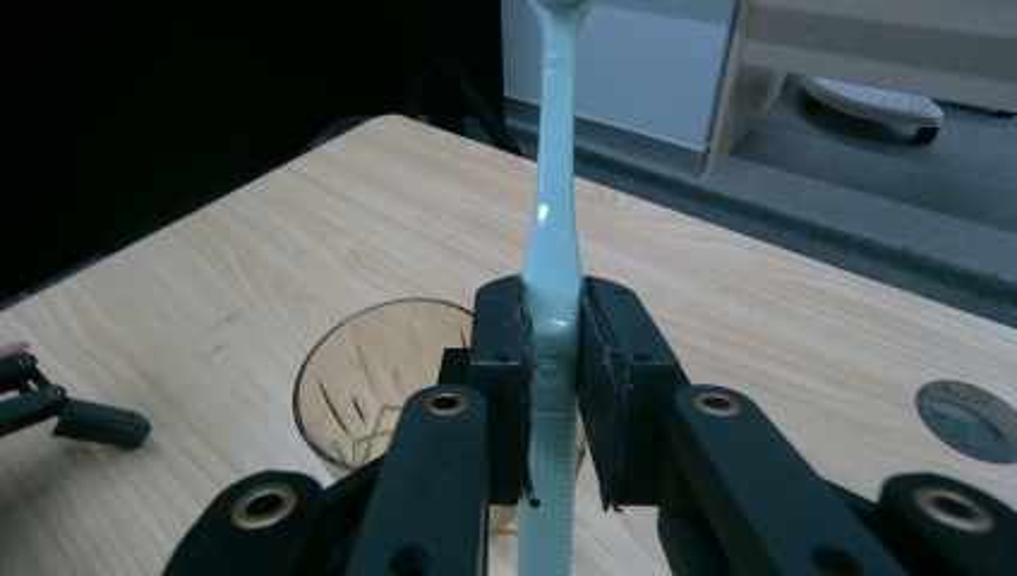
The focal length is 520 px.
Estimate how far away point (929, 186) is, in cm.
137.0
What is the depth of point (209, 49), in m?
1.125
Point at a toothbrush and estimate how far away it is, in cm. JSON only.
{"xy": [552, 270], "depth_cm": 10.0}
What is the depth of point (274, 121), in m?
1.302
